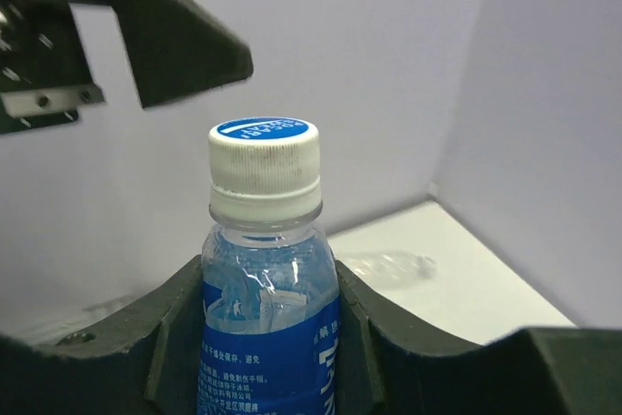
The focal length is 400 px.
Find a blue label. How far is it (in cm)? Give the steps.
Position in the image: (265, 127)
Endpoints: (216, 128), (307, 128)
Span in the image = 307 − 216 = 91 px
Real span ≈ 2.4 cm
Distance = focal length × real span ÷ span in the image = 400 × 2.4 ÷ 91 = 10.5 cm
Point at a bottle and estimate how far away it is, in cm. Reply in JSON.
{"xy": [271, 288], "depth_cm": 10.0}
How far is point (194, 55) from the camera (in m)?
0.17
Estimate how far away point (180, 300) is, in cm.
10.1
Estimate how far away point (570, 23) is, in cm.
58.1
